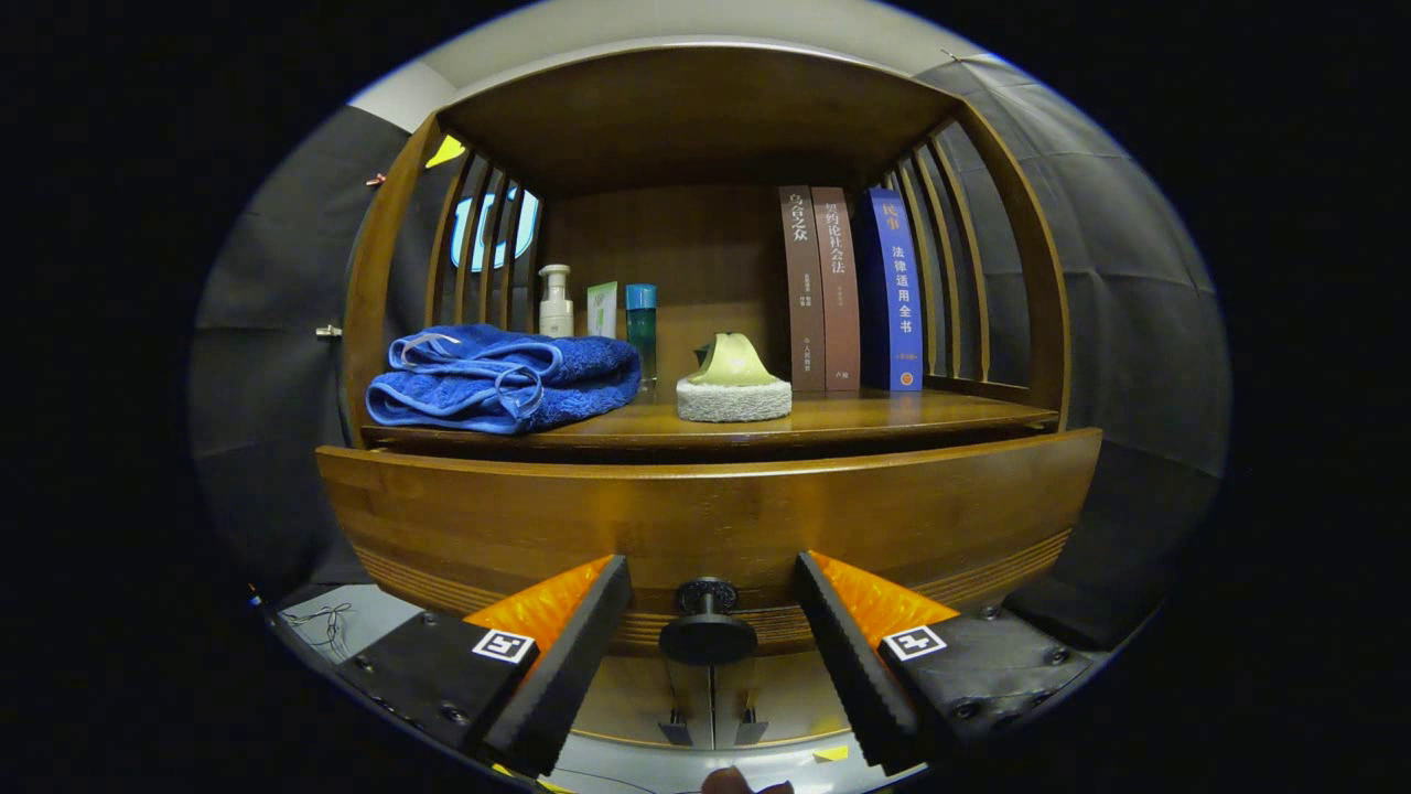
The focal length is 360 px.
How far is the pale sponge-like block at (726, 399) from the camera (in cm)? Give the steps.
Actual span ≈ 6.8 cm
Opposite edges: (676, 399), (790, 401)
Apparent span = √((790 − 676)² + (401 − 399)²) = 114 px
Depth = focal length × actual span / apparent span = 360 × 6.8 / 114 = 21.5 cm
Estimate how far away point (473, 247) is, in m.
0.293
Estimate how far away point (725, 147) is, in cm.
34.4
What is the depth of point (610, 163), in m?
0.366
